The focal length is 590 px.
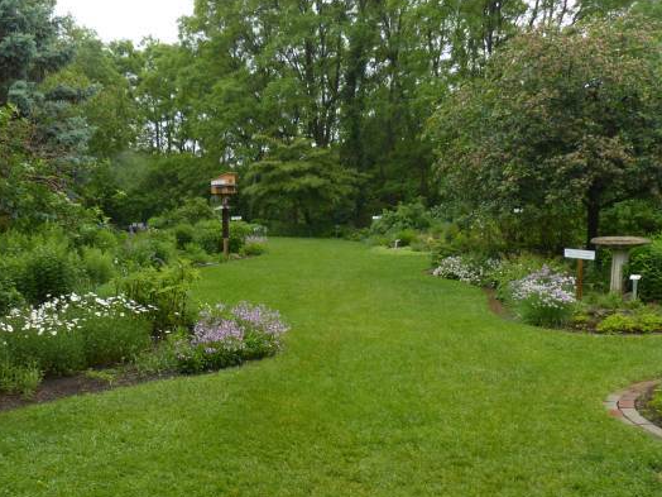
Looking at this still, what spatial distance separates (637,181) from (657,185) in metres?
0.32

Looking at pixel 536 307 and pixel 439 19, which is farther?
pixel 439 19

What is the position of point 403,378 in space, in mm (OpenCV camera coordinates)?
(670, 1215, 5512)

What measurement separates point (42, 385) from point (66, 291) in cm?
270

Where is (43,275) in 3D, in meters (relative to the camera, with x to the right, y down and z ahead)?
(-3.89, 0.36, 7.82)

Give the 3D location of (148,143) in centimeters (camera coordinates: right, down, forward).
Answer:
(-1078, -615, 3468)

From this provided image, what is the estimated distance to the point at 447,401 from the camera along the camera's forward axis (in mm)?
4914

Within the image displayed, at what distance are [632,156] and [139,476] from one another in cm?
859

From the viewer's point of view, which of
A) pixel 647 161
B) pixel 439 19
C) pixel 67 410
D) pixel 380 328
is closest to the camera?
pixel 67 410

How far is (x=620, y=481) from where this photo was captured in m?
3.59

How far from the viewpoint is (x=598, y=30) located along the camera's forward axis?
412 inches

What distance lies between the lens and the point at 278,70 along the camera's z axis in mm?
29064

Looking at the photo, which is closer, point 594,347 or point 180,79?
point 594,347

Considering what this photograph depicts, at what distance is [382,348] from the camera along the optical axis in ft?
21.6

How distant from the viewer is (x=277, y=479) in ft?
11.8

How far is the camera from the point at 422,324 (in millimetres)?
7809

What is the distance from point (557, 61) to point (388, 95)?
19376 mm

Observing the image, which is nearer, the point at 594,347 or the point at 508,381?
the point at 508,381

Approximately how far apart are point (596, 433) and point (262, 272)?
29.9ft

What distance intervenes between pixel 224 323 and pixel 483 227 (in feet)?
26.5

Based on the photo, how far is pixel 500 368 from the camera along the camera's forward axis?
5.84m

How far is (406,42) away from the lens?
27.2m

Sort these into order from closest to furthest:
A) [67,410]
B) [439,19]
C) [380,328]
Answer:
[67,410] → [380,328] → [439,19]
